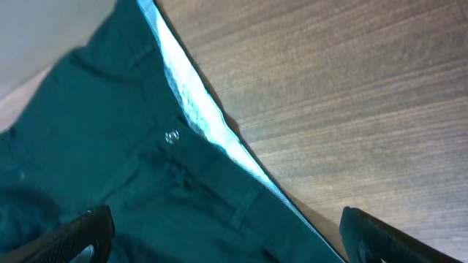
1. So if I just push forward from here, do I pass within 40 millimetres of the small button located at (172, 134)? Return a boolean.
False
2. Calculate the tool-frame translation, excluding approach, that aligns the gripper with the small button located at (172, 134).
Left: 72 millimetres; down: 52 millimetres
